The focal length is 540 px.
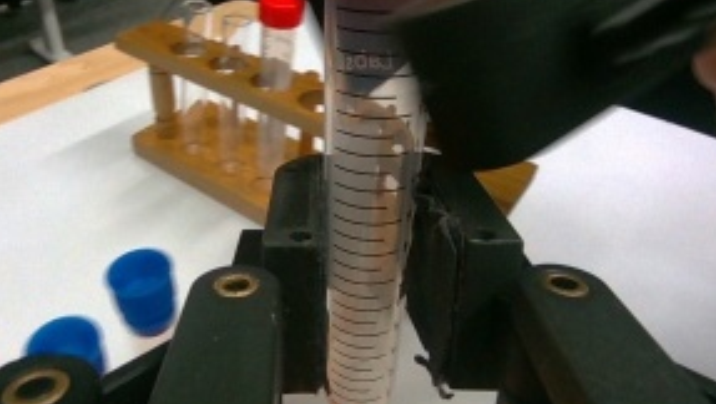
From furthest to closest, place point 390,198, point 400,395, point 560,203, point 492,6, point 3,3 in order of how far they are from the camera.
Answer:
point 3,3 > point 560,203 > point 400,395 > point 390,198 > point 492,6

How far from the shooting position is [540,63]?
6.4 centimetres

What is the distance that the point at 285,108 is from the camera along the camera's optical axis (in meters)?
0.258

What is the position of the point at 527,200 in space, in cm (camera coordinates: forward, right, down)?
(36.3, 11.0, -0.1)

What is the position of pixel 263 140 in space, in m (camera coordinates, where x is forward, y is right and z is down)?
(0.305, -0.055, -0.035)

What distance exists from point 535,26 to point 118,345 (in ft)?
0.791

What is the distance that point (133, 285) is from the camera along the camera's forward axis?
0.129 meters

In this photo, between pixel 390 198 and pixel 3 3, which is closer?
pixel 390 198

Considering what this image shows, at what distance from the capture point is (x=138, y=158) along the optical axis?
13.85 inches

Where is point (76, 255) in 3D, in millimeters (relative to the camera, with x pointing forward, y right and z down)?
(282, -153, 29)

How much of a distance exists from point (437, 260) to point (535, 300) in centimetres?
1.6

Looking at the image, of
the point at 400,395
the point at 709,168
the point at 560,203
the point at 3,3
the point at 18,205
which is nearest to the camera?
the point at 400,395

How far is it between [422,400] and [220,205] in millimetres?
162

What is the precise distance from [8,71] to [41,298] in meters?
1.701

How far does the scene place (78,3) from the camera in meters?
2.040

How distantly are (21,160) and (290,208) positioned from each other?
0.332 meters

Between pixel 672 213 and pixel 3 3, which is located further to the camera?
pixel 3 3

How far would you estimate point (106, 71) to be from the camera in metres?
0.475

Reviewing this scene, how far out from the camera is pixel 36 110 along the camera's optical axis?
1.253ft

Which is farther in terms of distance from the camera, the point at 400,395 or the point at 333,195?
the point at 400,395

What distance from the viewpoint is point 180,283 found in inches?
10.90

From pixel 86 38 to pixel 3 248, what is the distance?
181.3cm

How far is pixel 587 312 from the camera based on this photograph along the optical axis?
0.067 meters
